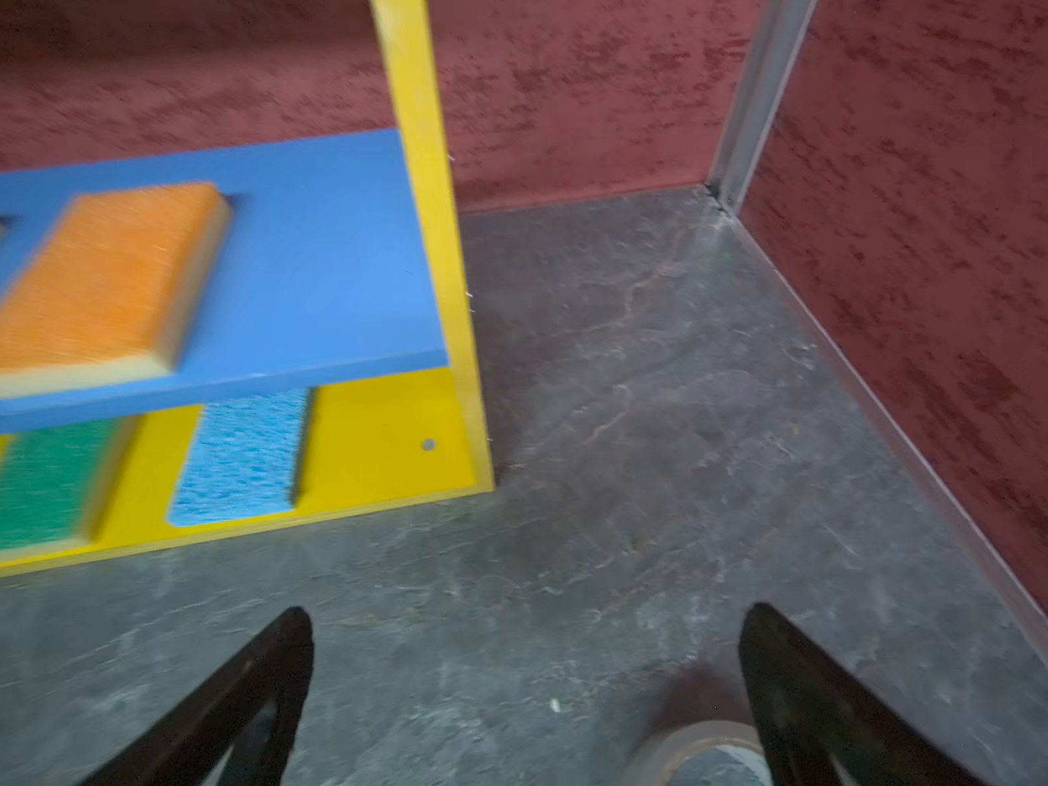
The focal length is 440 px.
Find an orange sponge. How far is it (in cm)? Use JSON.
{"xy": [89, 325], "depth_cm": 17.2}
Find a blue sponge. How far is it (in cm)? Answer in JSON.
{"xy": [237, 479], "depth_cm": 28.6}
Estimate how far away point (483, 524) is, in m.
0.293
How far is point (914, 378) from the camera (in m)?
0.361
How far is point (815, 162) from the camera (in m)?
0.425
